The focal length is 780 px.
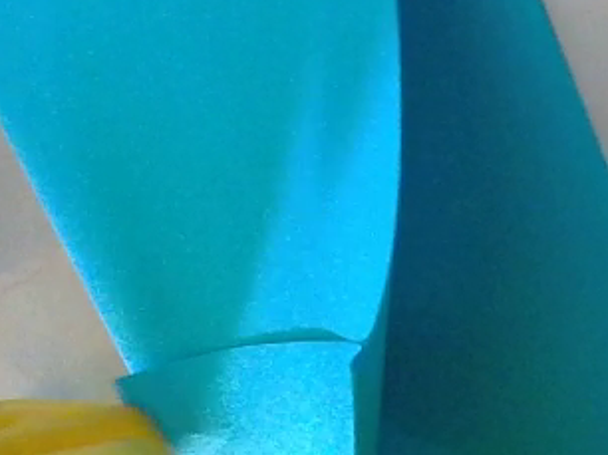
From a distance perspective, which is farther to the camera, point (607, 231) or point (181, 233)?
point (181, 233)

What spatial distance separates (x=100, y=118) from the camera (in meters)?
0.113

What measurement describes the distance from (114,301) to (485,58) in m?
0.087

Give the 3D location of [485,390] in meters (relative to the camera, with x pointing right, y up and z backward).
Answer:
(0.019, -0.017, -0.082)

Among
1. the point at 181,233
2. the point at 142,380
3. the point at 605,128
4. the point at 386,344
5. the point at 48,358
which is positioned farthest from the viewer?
the point at 48,358

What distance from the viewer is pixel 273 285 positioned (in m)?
0.101

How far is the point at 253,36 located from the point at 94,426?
2.97 inches

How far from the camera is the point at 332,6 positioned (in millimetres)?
76

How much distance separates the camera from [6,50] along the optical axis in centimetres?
12.3

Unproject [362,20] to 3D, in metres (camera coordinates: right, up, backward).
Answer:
(0.006, 0.019, -0.074)

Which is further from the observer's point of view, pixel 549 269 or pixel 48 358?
pixel 48 358

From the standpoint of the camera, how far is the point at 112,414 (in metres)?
0.134

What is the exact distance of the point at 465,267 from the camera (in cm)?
7.7

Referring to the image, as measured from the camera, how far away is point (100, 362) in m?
0.150

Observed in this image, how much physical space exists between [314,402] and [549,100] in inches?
2.22

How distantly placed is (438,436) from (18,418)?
0.265 feet

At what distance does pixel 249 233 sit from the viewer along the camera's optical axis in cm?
10.0

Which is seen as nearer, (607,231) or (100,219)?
(607,231)

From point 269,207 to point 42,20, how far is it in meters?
0.046

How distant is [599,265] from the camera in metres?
0.066

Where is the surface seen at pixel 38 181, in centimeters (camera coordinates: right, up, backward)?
(-4.4, 0.8, -13.4)

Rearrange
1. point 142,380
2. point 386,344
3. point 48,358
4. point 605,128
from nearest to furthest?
point 605,128 → point 386,344 → point 142,380 → point 48,358

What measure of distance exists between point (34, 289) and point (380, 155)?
0.101 m
